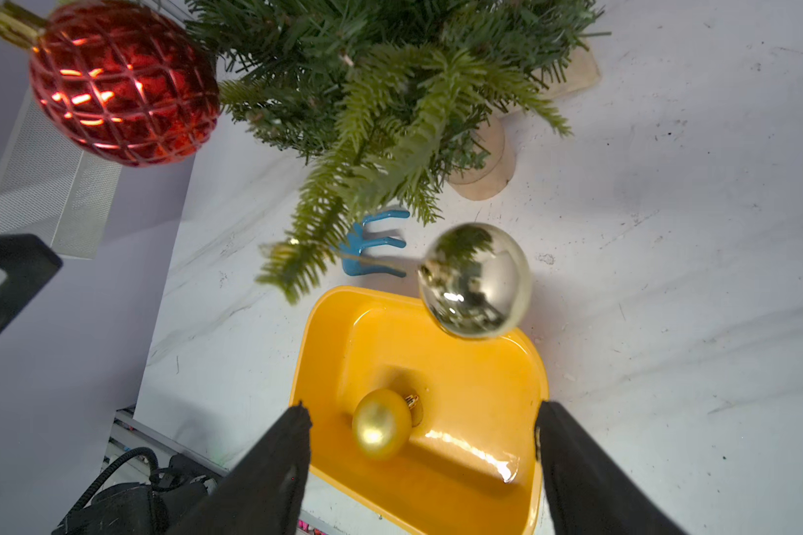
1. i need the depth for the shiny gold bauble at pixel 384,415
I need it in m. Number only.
0.324
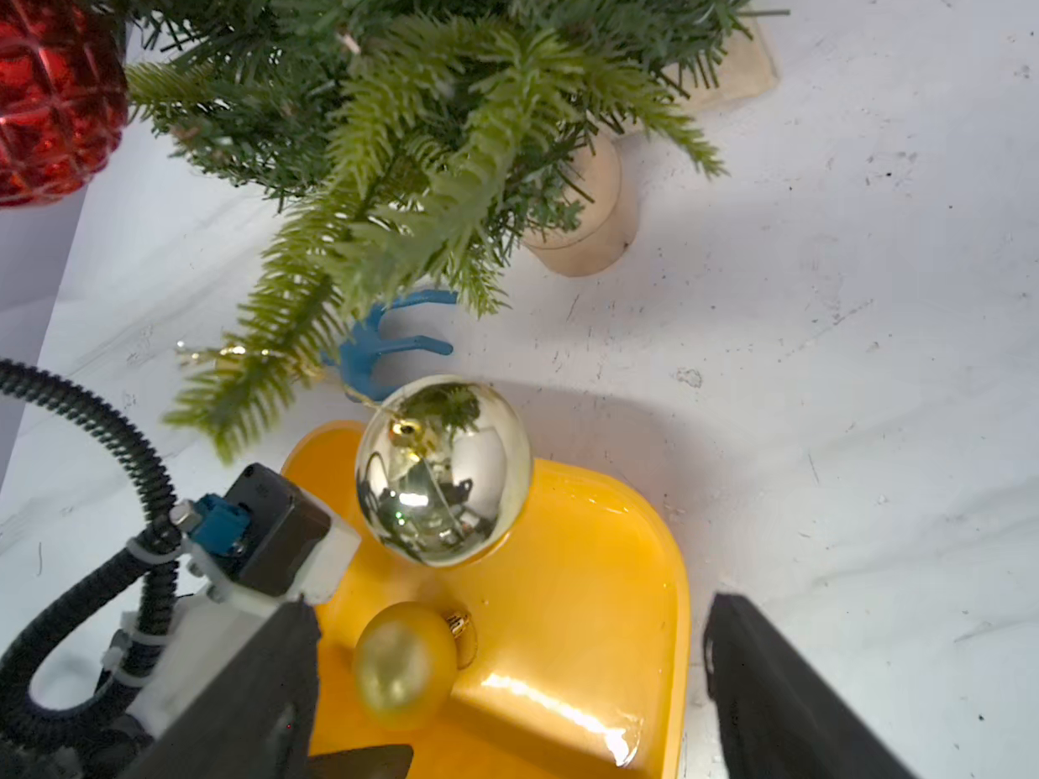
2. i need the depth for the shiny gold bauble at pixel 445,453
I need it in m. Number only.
0.186
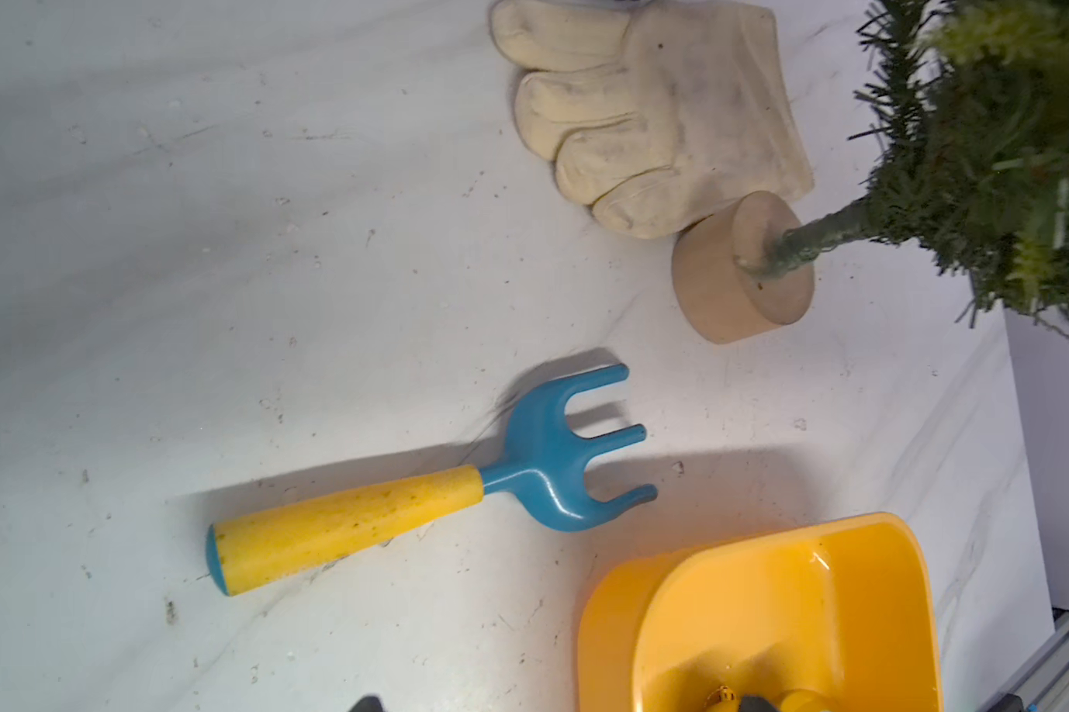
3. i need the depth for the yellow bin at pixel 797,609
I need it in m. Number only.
0.367
